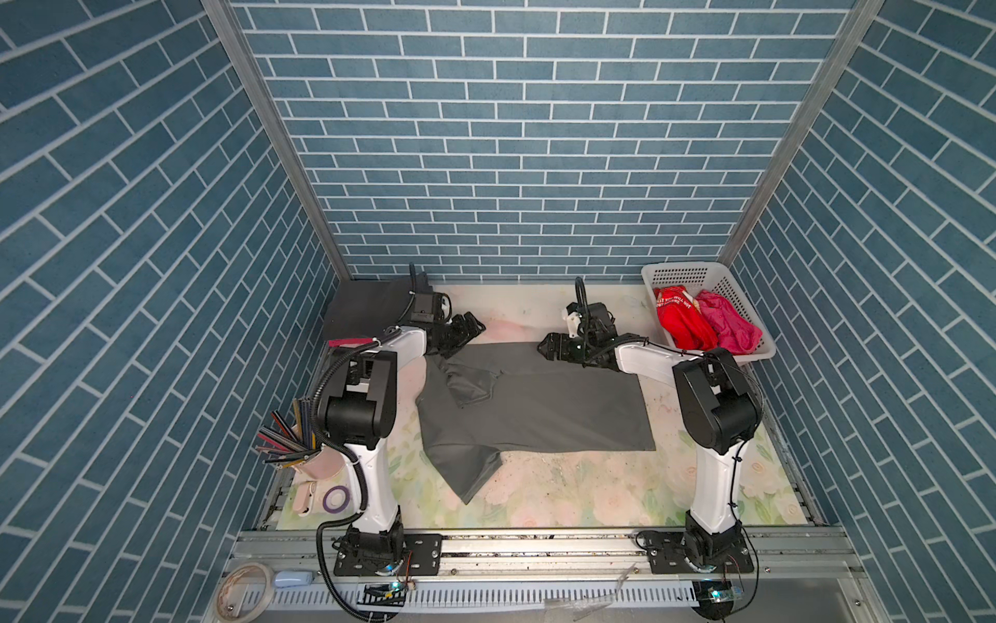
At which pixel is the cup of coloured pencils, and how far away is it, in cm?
(302, 449), 80.4 cm
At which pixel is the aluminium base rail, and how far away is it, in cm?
(259, 555), 76.2 cm
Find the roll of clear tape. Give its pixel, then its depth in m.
(244, 591), 0.717 m
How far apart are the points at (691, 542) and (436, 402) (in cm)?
61.5
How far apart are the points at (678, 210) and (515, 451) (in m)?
0.78
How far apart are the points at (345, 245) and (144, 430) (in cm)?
70.5
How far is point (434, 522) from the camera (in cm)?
79.4
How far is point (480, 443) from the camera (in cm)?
90.0
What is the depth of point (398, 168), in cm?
97.2
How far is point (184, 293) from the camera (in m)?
0.65
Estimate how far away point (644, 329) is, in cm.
112.9
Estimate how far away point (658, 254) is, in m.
1.19
